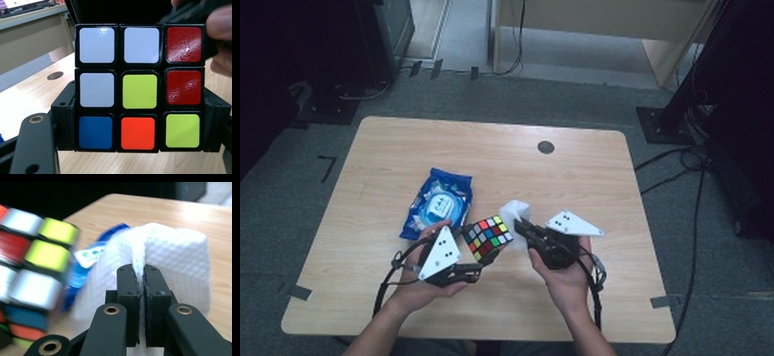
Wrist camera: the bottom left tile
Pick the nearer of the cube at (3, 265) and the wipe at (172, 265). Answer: the cube
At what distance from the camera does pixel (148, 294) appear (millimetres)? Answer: 97 mm
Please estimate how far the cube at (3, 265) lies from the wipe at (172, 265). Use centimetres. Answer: 10.1 cm
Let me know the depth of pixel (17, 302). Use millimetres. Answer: 63 mm
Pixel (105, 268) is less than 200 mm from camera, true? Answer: yes
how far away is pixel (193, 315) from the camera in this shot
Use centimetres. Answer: 8.0 cm
